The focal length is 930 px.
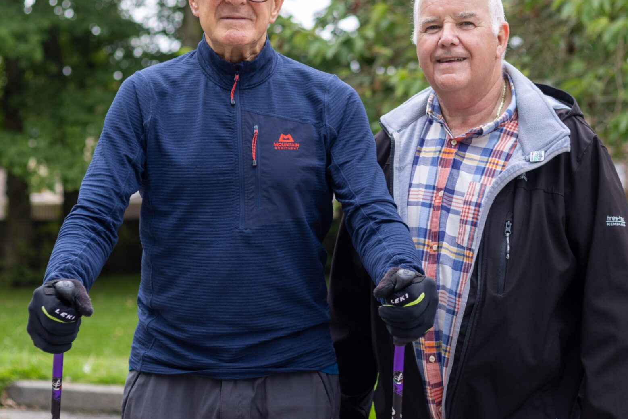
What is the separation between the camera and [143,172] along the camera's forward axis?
2.36 meters

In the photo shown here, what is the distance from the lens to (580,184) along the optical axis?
243 centimetres

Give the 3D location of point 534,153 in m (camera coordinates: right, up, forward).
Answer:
(0.58, 0.15, 2.42)

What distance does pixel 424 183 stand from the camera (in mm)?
2605

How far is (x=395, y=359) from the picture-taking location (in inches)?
93.9

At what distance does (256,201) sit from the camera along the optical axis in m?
2.29

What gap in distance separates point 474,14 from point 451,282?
0.74 m

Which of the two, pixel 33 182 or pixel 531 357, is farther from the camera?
pixel 33 182

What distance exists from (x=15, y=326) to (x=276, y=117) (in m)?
9.83

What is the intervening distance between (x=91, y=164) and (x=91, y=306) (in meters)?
0.46

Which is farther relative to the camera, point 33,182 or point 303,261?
point 33,182

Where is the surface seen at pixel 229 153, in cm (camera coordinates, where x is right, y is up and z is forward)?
(-21, 14, 230)

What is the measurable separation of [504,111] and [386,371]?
2.66 ft

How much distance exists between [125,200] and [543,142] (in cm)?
109

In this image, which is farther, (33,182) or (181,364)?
(33,182)

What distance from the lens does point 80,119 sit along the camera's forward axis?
1508 centimetres

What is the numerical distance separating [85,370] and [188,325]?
499 cm

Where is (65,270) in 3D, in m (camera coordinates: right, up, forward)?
(-0.55, -0.14, 2.08)

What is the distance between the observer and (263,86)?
7.87 ft

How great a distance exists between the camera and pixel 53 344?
6.81 ft

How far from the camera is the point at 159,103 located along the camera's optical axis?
2.34 m
